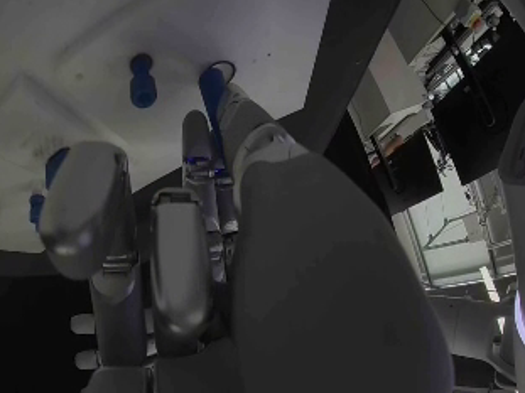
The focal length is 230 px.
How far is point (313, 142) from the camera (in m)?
0.40
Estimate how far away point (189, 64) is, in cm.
12.3
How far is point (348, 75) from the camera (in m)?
0.24
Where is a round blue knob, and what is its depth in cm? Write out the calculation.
Pixel: (144, 88)
Edge pixels: (143, 54), (143, 107)
Apparent span = 107 - 54 = 53 px
Actual span ~ 2.4 cm
Distance = focal length * actual span / apparent span = 230 * 2.4 / 53 = 10.4 cm
